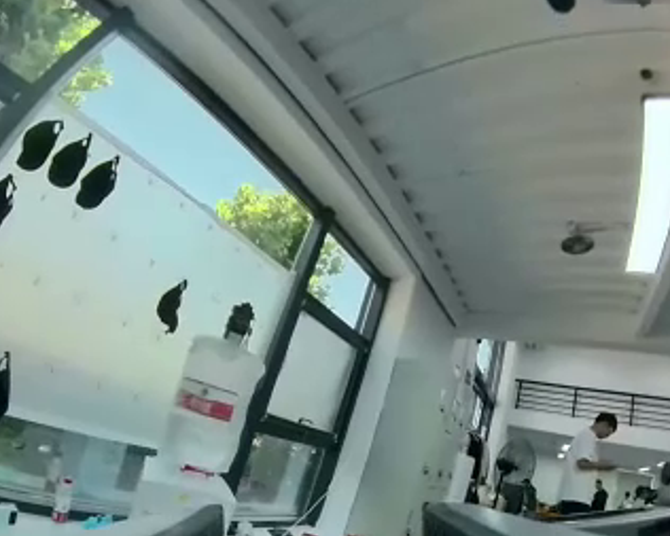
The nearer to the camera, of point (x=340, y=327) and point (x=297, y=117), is point (x=297, y=117).
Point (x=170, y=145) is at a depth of five feet.
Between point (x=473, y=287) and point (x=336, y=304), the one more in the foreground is point (x=336, y=304).
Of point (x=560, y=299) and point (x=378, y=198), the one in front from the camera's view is point (x=378, y=198).
